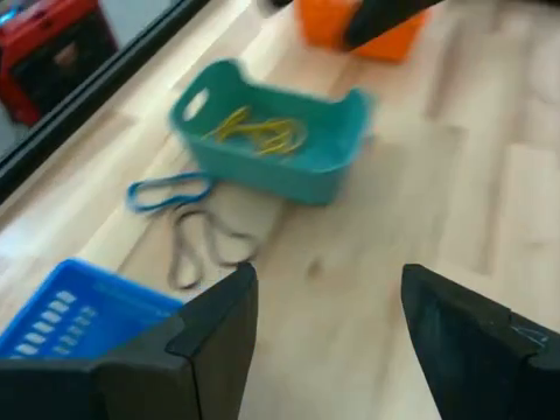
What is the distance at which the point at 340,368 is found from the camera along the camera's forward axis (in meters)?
0.25

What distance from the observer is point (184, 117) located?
327mm

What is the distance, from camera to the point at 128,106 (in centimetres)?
40.5

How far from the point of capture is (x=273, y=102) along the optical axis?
363 mm

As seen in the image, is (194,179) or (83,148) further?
(83,148)

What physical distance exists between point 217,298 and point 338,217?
245 mm

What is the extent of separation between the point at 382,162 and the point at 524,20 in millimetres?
321

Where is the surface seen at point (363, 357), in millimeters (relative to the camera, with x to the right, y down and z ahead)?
(57, 101, 255)

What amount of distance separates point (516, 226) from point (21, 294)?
0.40 meters

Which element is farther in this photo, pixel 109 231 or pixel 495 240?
pixel 109 231

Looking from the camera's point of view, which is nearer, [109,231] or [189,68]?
[109,231]

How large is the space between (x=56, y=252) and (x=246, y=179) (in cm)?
16.4

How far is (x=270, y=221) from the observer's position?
0.32m

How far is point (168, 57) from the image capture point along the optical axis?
450mm

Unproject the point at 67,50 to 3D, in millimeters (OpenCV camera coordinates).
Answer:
(-807, -605, 1468)

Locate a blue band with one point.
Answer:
(169,190)

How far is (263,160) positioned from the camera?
11.07 inches

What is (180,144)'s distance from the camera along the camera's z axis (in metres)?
0.37
